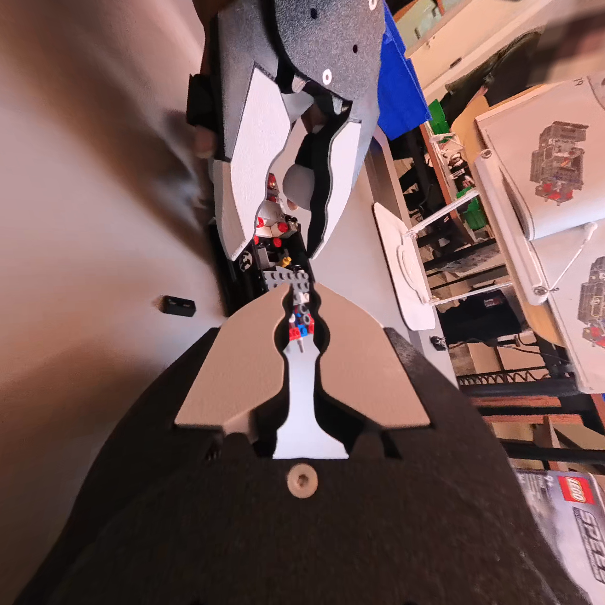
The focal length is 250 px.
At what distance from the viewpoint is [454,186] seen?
6.629 feet

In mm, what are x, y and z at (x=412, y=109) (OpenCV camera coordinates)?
(256, -449, 592)

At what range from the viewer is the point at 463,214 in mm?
1822

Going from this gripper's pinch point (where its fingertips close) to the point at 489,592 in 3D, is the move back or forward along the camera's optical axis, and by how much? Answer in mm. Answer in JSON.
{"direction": "back", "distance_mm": 107}

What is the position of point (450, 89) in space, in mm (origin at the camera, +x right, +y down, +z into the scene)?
(1192, -1712, 2045)

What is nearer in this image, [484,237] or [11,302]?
[11,302]

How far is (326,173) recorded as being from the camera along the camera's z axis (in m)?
0.165

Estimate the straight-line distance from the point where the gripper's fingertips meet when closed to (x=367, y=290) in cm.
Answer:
19.7

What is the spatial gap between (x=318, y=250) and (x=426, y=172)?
1902 millimetres

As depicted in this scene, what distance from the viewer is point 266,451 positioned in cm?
15.5

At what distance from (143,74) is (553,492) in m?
0.650

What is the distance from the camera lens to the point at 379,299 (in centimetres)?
34.3

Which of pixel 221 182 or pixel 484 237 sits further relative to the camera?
pixel 484 237

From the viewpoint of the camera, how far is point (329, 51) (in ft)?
0.405

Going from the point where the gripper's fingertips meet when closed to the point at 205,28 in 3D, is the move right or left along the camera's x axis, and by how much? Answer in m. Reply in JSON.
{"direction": "left", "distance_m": 0.046}

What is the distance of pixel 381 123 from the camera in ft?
2.064

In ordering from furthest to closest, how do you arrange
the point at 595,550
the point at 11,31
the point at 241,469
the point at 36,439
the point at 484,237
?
the point at 484,237 > the point at 595,550 > the point at 11,31 > the point at 36,439 > the point at 241,469

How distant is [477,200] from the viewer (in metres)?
1.868

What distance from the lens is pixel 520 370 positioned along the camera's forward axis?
219.2cm

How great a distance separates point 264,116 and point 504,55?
2348 millimetres

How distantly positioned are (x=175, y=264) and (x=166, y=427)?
108mm

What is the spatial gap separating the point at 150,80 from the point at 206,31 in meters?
0.077

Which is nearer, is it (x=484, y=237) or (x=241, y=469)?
(x=241, y=469)

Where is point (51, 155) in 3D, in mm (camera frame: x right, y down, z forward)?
(-116, -68, 118)

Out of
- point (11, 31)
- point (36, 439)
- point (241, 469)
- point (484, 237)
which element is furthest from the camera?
point (484, 237)

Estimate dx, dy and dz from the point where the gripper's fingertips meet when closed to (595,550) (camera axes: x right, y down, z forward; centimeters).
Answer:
(35.2, 30.6, 16.0)

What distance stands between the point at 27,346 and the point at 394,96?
72.8 cm
